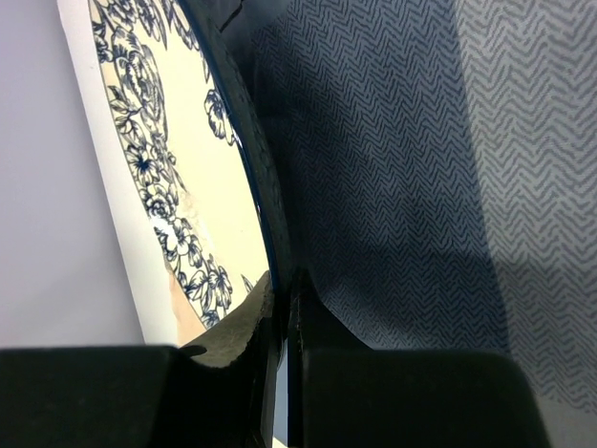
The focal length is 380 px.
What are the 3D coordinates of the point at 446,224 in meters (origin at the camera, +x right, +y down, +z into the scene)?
(0.047, 0.000, 0.119)

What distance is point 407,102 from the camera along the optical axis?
0.118 m

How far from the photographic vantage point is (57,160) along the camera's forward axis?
61.4cm

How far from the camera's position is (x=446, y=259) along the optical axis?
123mm

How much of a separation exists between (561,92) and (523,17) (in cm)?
2.0

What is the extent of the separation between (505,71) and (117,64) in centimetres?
22.0

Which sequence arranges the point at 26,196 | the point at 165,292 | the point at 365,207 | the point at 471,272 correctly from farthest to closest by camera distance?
1. the point at 26,196
2. the point at 165,292
3. the point at 365,207
4. the point at 471,272

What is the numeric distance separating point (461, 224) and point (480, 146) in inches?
0.97

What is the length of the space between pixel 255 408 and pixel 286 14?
143mm

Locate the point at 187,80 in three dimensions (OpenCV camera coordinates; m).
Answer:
(-0.053, -0.068, 0.181)

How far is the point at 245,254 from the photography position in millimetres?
195

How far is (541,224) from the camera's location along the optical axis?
9.6 cm

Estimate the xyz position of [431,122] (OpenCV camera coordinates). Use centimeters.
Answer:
(4.0, -3.1, 11.4)

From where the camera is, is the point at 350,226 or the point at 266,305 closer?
the point at 266,305

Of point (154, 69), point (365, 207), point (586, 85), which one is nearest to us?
point (586, 85)

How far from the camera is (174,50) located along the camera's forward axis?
0.178m

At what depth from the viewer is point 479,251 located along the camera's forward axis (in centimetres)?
11.3

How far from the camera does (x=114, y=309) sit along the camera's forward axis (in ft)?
2.221

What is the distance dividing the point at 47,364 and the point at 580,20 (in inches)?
4.31

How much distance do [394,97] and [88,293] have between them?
2.231 ft

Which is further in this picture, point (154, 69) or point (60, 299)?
point (60, 299)

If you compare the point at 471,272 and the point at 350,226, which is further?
the point at 350,226

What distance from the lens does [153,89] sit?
8.35 inches
